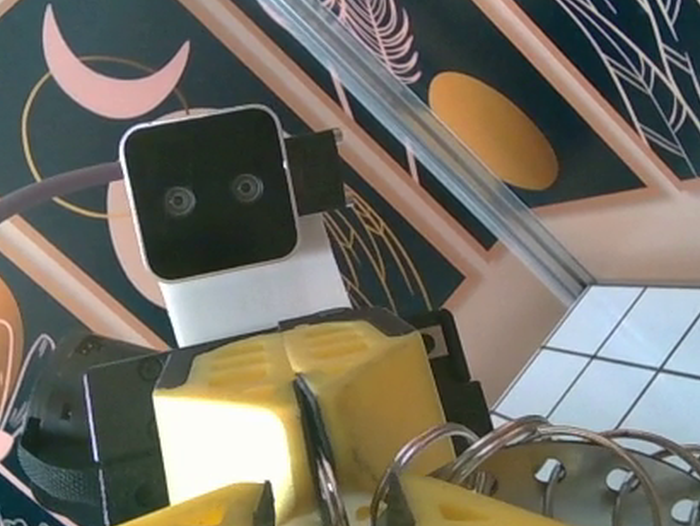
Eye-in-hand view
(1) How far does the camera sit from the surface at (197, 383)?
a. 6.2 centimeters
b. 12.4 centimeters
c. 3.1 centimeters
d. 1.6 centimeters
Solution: b
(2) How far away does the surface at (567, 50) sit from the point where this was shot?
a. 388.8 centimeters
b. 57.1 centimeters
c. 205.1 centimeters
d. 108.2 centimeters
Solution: b
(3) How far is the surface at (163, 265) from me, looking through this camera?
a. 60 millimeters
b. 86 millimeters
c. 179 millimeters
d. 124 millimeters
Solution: c
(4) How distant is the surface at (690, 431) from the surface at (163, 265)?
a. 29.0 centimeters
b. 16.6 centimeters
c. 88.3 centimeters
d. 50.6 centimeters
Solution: d
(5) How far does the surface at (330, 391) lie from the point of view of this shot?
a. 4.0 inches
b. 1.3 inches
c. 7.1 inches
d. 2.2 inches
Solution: a
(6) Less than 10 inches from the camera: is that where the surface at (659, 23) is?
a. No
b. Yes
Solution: a
